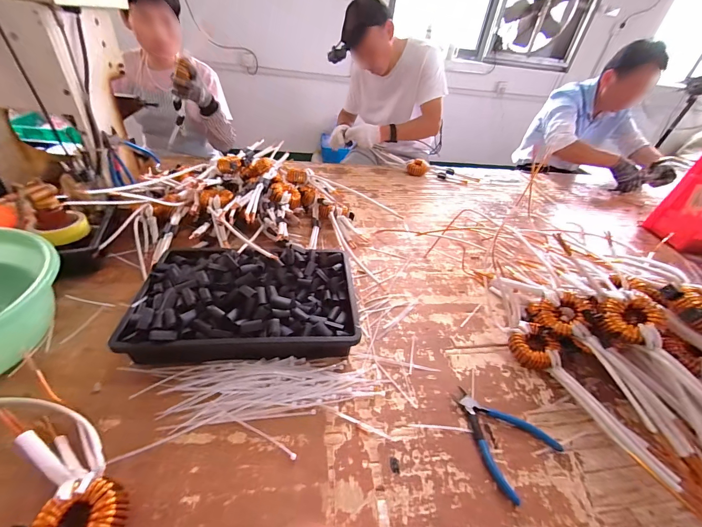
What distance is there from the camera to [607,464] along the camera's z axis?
42.9 centimetres

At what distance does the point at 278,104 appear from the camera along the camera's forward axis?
97.77 inches

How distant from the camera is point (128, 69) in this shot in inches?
42.55

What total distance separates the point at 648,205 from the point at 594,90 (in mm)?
511

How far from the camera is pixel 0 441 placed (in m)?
0.37

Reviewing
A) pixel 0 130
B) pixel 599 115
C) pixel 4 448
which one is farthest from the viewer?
pixel 599 115

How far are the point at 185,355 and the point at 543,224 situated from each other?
0.99m

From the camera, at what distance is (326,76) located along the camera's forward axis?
7.863 ft

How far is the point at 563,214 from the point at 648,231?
0.24 m

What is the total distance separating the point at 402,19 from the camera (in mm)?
2226

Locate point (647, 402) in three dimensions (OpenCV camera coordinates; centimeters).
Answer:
(43.0, 20.1, 44.2)

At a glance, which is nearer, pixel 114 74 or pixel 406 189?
pixel 114 74

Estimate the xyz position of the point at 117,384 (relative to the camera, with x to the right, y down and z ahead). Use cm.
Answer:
(-34.4, 17.8, 45.1)

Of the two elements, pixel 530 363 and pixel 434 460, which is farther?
pixel 530 363

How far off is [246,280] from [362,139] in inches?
32.87

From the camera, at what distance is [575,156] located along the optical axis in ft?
4.11

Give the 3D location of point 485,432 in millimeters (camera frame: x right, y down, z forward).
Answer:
(197, 246, 445)

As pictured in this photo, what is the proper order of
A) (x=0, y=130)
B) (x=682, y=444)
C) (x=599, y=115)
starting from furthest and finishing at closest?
(x=599, y=115) → (x=0, y=130) → (x=682, y=444)

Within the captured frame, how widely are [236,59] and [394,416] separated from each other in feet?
8.52

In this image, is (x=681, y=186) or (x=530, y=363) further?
(x=681, y=186)

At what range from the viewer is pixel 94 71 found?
2.181 ft

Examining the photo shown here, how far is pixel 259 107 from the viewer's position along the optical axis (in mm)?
2437

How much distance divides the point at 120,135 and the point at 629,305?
3.663ft
